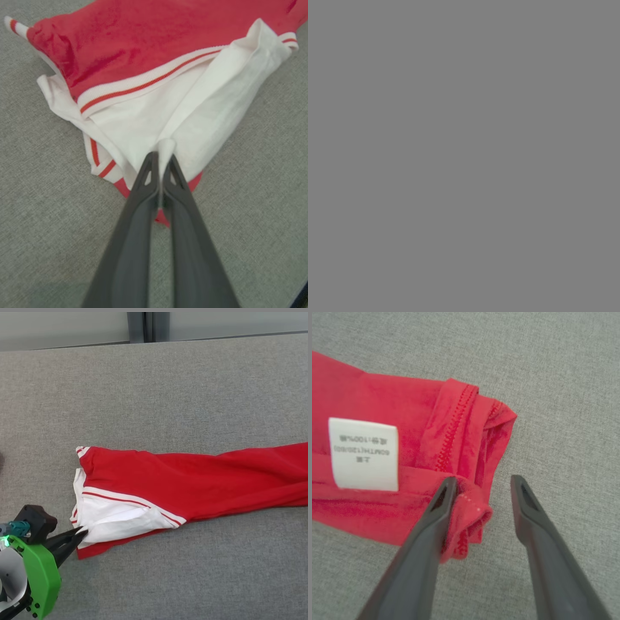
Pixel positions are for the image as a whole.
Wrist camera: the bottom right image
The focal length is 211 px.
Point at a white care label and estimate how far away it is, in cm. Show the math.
Position in the image: (364, 454)
Opposite edges: (331, 454), (397, 454)
Apparent size = 397 - 331 = 66 px
Real size: about 2.7 cm
Depth = focal length * real size / apparent size = 211 * 2.7 / 66 = 8.6 cm
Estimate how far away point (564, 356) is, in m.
0.189
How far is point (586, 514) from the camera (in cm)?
13.9
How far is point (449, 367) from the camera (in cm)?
16.5
